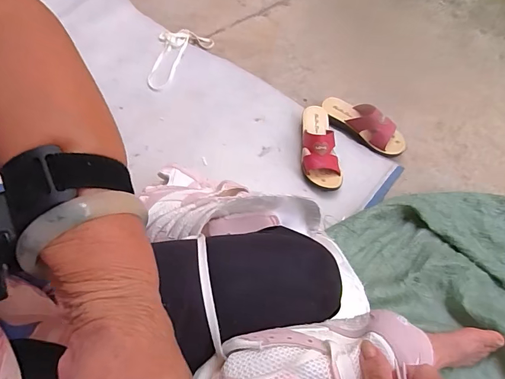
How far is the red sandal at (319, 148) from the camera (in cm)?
88.7
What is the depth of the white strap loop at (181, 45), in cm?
105.6
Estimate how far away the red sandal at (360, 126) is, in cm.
93.4
